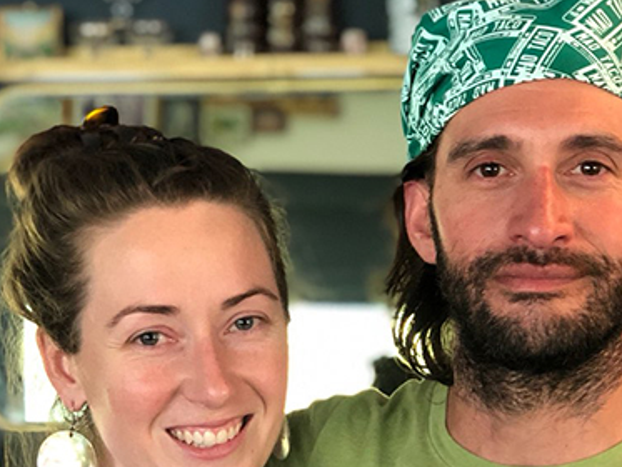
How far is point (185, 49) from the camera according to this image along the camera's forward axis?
181 inches

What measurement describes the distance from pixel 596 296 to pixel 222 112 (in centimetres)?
309

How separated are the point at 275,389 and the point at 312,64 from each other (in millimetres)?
2906

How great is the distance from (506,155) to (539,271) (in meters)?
0.17

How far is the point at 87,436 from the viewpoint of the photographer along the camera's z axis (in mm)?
1780

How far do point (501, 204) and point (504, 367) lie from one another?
21cm

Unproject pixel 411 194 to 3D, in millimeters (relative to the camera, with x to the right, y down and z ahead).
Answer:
(143, -56, 1891)

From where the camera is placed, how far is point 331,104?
4.57 meters

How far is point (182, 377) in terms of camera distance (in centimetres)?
160

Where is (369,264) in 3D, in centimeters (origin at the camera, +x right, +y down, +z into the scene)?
(20, 11, 457)

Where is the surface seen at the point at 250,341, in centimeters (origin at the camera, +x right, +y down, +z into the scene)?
(-8, 14, 167)

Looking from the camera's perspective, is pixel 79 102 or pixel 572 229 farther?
pixel 79 102

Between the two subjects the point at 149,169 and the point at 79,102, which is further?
the point at 79,102

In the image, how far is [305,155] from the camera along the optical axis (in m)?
4.58

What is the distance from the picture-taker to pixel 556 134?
66.0 inches

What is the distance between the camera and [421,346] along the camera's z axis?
206 centimetres

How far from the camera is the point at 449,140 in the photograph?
1778 millimetres

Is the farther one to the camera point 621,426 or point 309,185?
point 309,185

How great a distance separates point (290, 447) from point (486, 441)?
303 millimetres

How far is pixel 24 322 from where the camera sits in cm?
183

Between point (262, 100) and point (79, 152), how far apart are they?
2.84m
